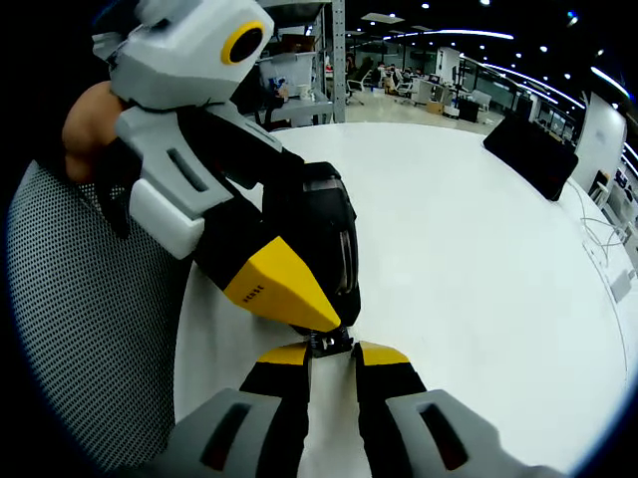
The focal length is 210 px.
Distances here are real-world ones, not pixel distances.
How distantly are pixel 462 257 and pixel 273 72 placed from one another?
1057mm

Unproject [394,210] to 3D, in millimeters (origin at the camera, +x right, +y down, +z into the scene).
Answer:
(69, -35, 208)

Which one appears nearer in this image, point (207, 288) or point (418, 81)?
point (207, 288)

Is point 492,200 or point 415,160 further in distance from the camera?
point 415,160

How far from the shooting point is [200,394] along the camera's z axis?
0.097 metres

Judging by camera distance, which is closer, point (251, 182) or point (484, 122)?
point (251, 182)

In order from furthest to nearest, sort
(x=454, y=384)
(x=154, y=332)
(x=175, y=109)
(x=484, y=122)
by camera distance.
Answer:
1. (x=484, y=122)
2. (x=154, y=332)
3. (x=454, y=384)
4. (x=175, y=109)

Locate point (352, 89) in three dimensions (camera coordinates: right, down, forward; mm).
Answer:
(499, -3093, 3362)

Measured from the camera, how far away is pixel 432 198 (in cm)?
22.2

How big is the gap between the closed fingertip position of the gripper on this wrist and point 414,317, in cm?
5.8

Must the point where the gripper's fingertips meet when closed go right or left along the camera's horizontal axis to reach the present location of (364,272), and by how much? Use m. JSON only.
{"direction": "right", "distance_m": 0.024}

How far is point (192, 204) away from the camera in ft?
0.205

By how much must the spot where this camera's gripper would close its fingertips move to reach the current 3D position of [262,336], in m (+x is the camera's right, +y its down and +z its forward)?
(-0.047, 0.000, 0.004)

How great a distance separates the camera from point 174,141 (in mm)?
64

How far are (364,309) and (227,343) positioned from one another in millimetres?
99

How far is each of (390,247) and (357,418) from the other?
135mm

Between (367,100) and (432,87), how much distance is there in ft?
5.104

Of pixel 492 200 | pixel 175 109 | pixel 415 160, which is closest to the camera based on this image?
pixel 175 109

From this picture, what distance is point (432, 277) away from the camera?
153 mm

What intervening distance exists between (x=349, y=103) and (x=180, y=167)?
428.8 centimetres

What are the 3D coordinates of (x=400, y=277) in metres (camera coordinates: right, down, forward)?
(0.056, 0.025, 0.156)

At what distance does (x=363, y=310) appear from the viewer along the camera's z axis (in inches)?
5.50

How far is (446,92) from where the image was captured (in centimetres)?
303.4

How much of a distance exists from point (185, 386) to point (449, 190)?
1.096ft

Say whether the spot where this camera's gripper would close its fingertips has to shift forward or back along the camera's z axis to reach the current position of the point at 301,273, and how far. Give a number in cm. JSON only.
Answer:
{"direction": "back", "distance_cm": 4.0}

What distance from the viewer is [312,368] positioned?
4.49 inches

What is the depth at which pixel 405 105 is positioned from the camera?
3553 mm
